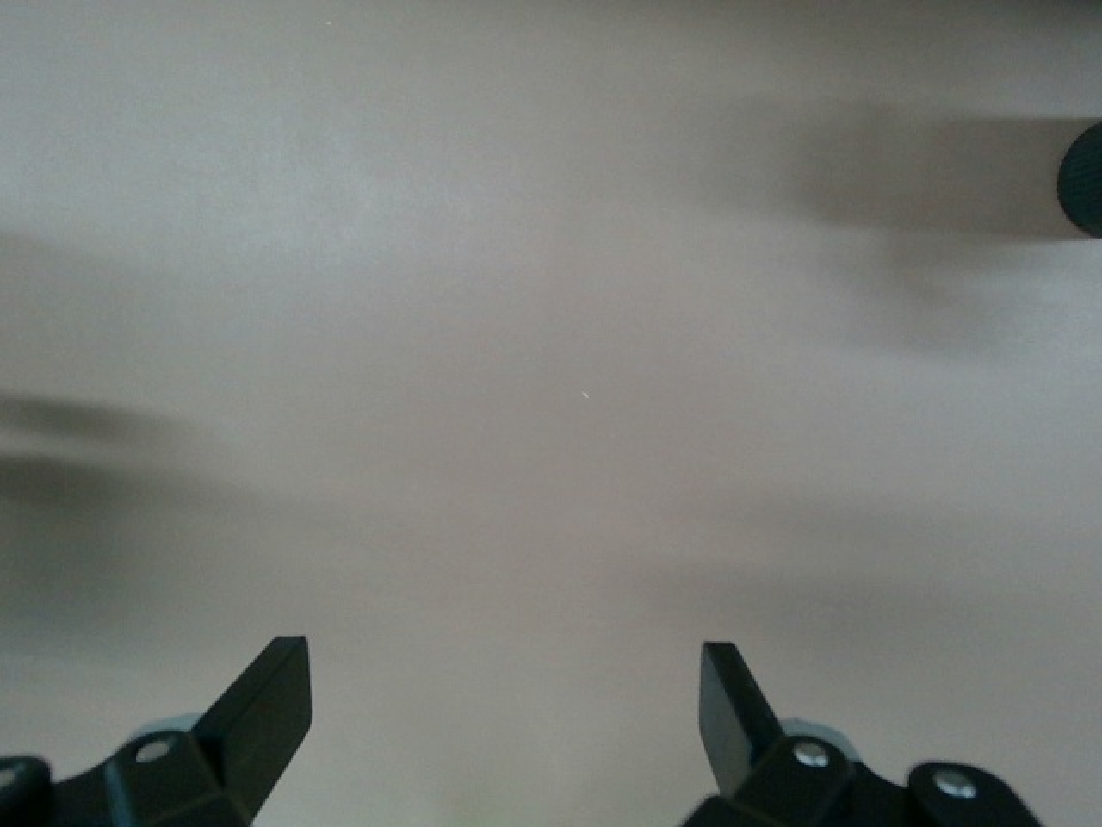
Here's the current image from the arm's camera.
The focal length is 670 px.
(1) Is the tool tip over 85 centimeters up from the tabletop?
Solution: No
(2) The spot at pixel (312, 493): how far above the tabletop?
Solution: Its height is 0.0 centimeters.
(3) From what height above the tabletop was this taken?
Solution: It's 58.4 centimeters up.
